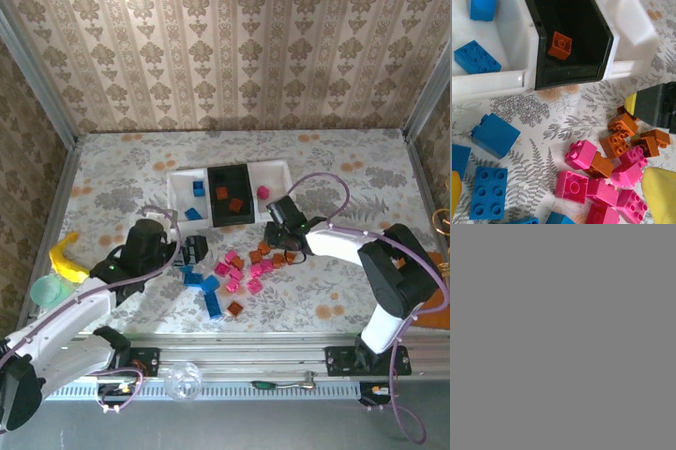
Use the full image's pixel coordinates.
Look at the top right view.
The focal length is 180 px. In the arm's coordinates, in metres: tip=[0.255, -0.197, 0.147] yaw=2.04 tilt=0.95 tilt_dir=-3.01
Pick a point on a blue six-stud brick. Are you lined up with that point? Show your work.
Blue six-stud brick: pixel (488, 192)
Where the gripper would land if it went straight down: (504, 186)
Gap right in the image ~ -0.016 m
Gap up in the image ~ -0.005 m
Image right, in the arm's axes = (cos(yaw), sin(yaw)) = (cos(2.04), sin(2.04)) = (-0.452, 0.892)
Image up, in the arm's axes = (-sin(yaw), cos(yaw)) = (-0.892, -0.452)
Move = gap right * image right + gap up * image up = -0.016 * (-0.452, 0.892) + (-0.005) * (-0.892, -0.452) = (0.012, -0.012) m
New position = tip + move = (0.255, -0.197) + (0.012, -0.012) = (0.267, -0.209) m
Distance to move = sqrt(0.012**2 + (-0.012)**2) = 0.017 m
Lined up (within 0.02 m)? 0.017 < 0.02, so yes
